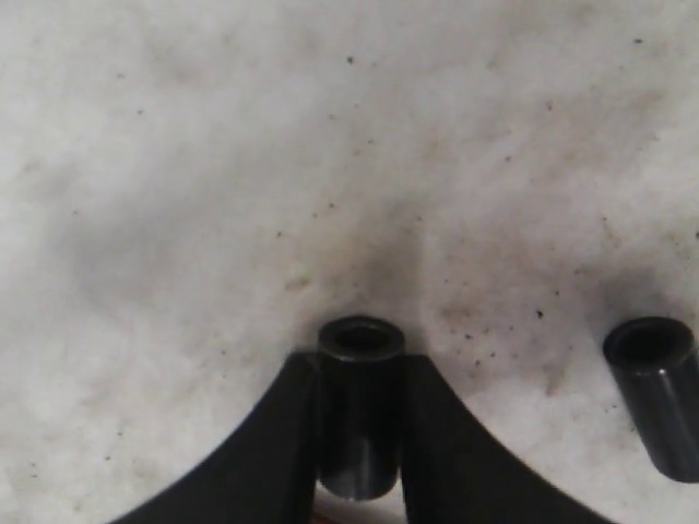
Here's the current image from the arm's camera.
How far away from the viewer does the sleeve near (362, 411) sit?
The sleeve near (362, 411) has a depth from the camera of 103mm.
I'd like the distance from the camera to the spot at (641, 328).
In this image, the depth of the spot at (641, 328) is roughly 120mm.
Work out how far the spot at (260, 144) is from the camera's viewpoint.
From the viewpoint of this photo, the spot at (260, 144) is 103mm away.
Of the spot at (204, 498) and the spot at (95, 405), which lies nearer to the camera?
Comparing how far the spot at (204, 498) and the spot at (95, 405) are from the camera, the nearer is the spot at (204, 498).
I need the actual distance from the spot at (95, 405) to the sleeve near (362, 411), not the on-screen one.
The straight-line distance between the spot at (95, 405) and the sleeve near (362, 411) is 60mm.
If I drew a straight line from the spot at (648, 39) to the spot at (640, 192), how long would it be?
The distance separating the spot at (648, 39) and the spot at (640, 192) is roughly 30mm.
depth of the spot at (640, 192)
From the viewpoint of this photo, the spot at (640, 192) is 113mm away.
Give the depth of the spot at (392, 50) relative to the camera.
The spot at (392, 50) lies at roughly 99mm from the camera.
